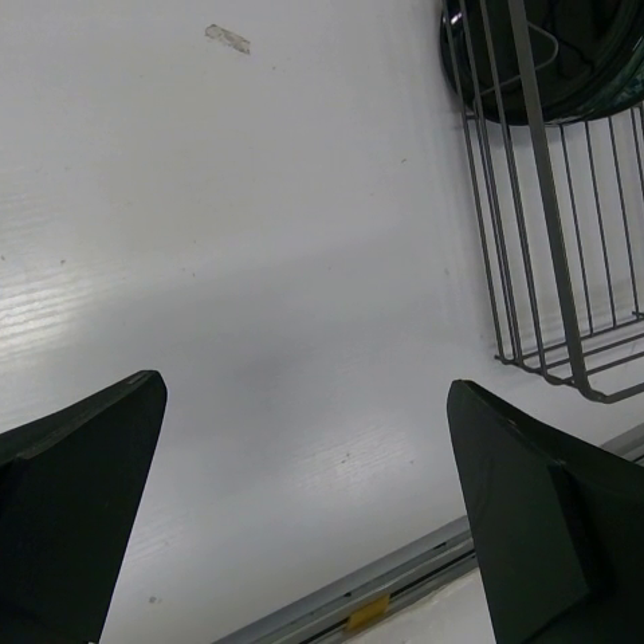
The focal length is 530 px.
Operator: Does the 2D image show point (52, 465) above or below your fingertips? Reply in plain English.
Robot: In the 2D image, point (52, 465) is below the fingertips.
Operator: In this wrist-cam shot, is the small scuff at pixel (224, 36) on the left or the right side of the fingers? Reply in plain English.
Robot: Aligning the TCP with the small scuff at pixel (224, 36) requires a shift to the left.
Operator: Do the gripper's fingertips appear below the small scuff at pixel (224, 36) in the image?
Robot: Yes.
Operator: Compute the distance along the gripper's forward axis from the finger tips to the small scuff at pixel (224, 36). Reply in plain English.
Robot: The axial distance from the jaws to the small scuff at pixel (224, 36) is 28.3 cm.
